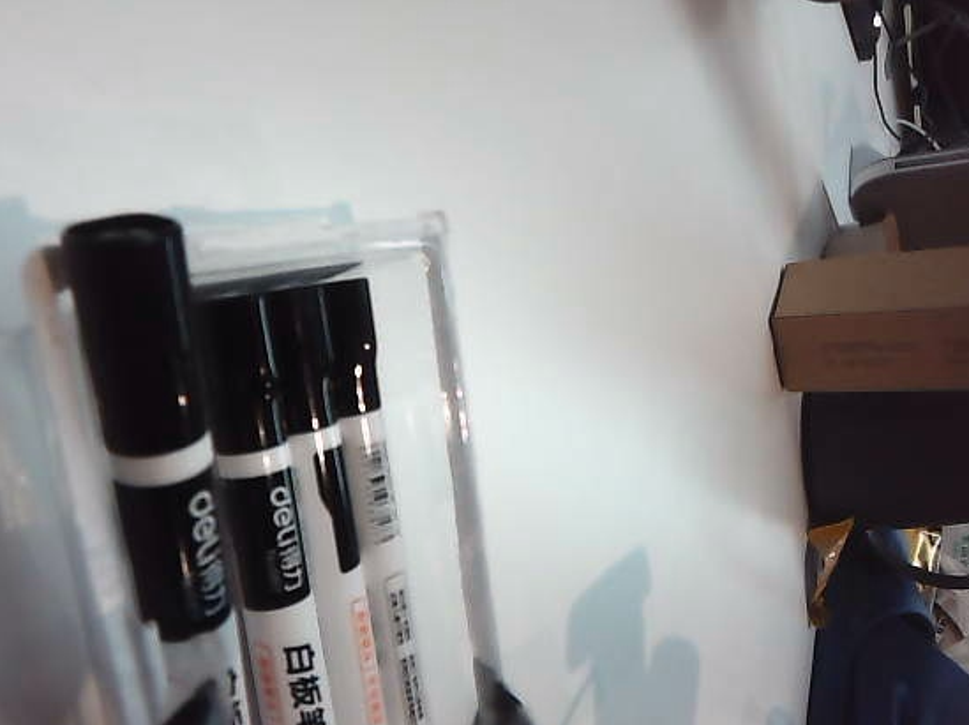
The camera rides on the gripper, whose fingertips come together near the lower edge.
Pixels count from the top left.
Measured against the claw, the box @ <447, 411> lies right.
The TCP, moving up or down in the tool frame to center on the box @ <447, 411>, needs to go 0.04 metres down.
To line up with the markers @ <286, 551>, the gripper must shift left.
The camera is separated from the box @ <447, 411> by 0.24 metres.
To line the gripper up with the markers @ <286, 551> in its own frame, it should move 0.02 metres to the left and 0.03 metres down.
